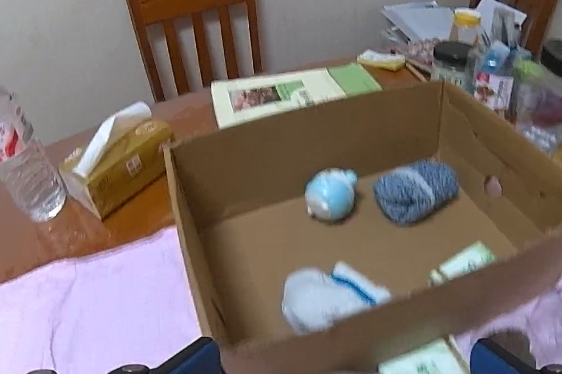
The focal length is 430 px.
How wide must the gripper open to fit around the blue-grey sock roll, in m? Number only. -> 0.052
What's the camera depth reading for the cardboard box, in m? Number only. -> 0.260
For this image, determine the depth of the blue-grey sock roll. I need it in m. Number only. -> 0.384
